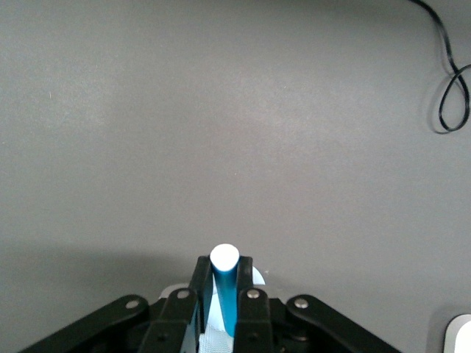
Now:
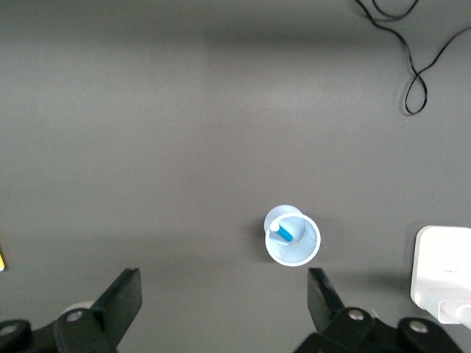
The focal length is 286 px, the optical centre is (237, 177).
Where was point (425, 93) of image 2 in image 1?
[467, 101]
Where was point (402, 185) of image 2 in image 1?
[428, 243]
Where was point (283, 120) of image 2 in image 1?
[248, 114]
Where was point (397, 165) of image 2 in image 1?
[421, 209]
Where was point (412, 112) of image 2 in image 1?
[448, 129]
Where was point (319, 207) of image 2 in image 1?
[294, 266]
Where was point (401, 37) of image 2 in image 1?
[435, 14]
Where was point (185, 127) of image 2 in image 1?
[81, 105]
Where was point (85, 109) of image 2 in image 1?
out of view
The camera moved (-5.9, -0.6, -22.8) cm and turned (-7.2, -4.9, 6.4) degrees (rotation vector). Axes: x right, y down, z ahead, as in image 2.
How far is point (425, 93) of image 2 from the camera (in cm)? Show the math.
In image 1: (467, 101)
Lens distortion: small
With the camera's turn undone = (467, 101) rotated by (7.2, 4.9, -6.4) degrees = (510, 23)
Shift in x = 510 - 425 = 85 px
Pixels from centre = 510 - 237 = 273 px
Depth = (focal length * move right - pixels from centre * move ahead) / shift = (286 * (-5.9) - 273 * (-22.8)) / 85 = (-1687.4 - (-6224.4)) / 85 = 4537 / 85 = 53.4 cm
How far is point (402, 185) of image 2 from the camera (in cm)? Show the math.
In image 1: (428, 243)
Lens distortion: small
With the camera's turn undone = (428, 243) rotated by (7.2, 4.9, -6.4) degrees = (466, 185)
Shift in x = 466 - 402 = 64 px
Pixels from centre = 466 - 237 = 229 px
Depth = (focal length * move right - pixels from centre * move ahead) / shift = (286 * (-5.9) - 229 * (-22.8)) / 64 = (-1687.4 - (-5221.2)) / 64 = 3533.8 / 64 = 55.2 cm
